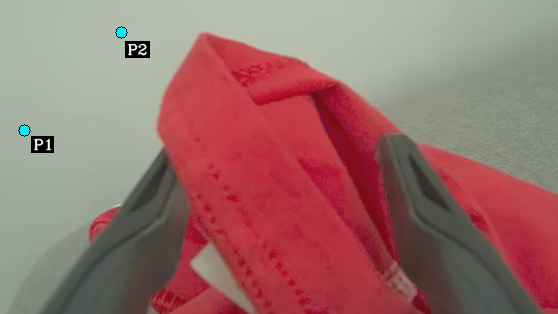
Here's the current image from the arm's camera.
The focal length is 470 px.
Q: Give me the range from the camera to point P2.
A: approximately 40.4 cm
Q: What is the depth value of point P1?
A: approximately 42.9 cm
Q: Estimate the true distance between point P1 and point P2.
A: approximately 13.2 cm
